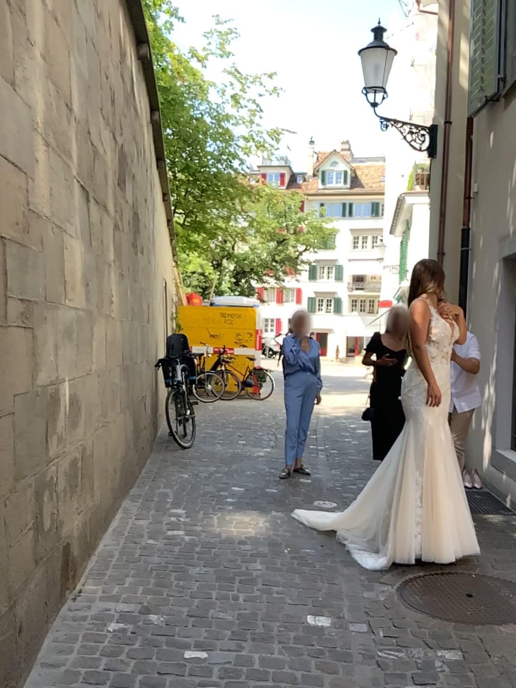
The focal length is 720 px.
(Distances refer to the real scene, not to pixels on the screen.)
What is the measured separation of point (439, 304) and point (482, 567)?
152 cm

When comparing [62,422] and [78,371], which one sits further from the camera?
[78,371]

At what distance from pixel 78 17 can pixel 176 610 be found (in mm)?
3133

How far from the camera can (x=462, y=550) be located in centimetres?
407

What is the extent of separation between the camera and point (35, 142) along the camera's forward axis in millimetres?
2903

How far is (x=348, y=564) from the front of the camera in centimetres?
415

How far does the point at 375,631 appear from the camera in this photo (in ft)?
10.5

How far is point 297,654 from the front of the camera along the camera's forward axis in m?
2.92

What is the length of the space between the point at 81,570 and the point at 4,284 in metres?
1.78

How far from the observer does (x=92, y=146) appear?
14.1ft

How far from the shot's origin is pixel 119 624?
10.2ft

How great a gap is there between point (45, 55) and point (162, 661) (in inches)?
100

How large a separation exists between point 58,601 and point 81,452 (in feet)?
2.72

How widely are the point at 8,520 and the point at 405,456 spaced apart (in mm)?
2560

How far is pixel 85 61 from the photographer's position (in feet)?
13.6

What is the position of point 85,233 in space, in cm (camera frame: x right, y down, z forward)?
(-95, -60, 401)

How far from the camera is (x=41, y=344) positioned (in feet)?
9.82

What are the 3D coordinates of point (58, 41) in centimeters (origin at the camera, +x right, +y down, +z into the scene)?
(-93, -140, 341)

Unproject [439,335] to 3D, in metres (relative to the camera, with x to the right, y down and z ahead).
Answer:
(1.05, -0.05, 4.16)
